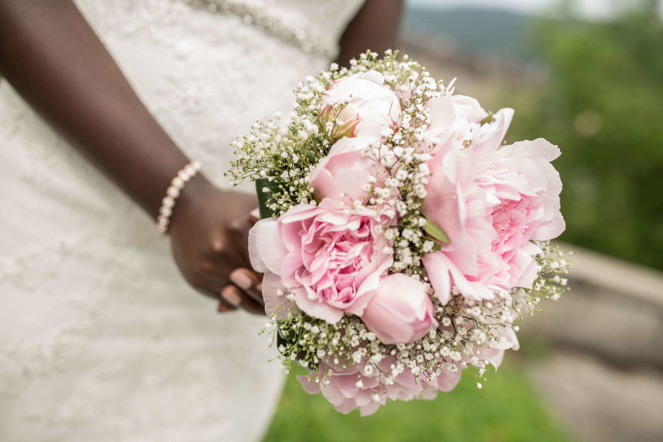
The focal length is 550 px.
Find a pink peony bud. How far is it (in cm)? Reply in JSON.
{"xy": [400, 310], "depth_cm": 32.8}
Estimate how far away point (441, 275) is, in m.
0.34
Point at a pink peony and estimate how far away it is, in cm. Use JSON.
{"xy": [491, 211], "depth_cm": 34.1}
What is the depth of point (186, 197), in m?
0.52
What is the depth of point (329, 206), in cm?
34.8
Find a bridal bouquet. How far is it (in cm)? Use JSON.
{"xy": [398, 231], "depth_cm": 35.4}
